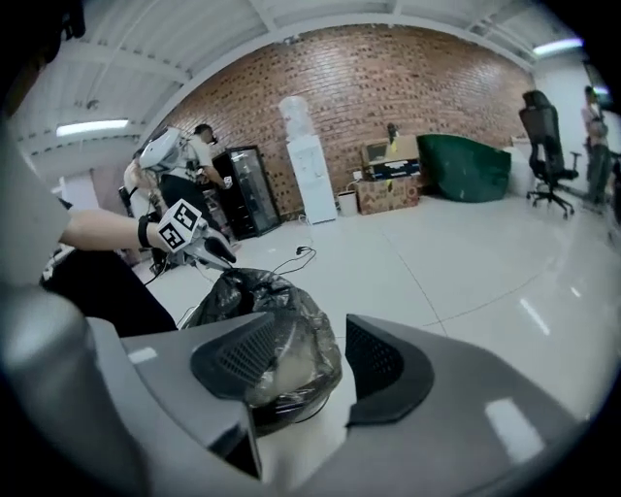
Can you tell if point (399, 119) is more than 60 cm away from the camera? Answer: Yep
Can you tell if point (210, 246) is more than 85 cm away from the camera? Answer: Nope
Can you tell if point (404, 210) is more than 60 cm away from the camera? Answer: Yep
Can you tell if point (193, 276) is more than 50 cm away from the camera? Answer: Yep
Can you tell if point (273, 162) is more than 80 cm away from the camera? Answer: Yep
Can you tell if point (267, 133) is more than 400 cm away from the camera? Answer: Nope
